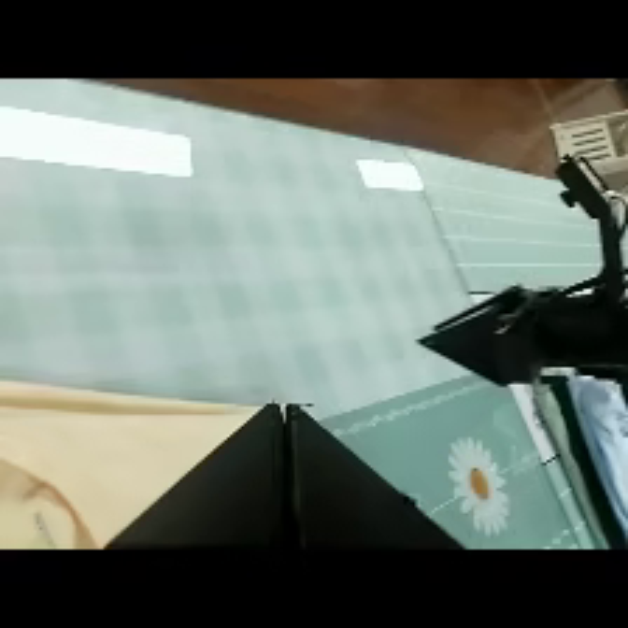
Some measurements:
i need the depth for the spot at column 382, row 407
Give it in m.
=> ~0.745 metres
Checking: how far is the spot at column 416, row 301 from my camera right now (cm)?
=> ~88.1 centimetres
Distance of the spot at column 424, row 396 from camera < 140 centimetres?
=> yes
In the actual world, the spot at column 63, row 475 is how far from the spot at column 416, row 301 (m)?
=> ~0.540 metres
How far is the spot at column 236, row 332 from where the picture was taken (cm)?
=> ~63.9 centimetres
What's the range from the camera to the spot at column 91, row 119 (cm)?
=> ~62.0 centimetres
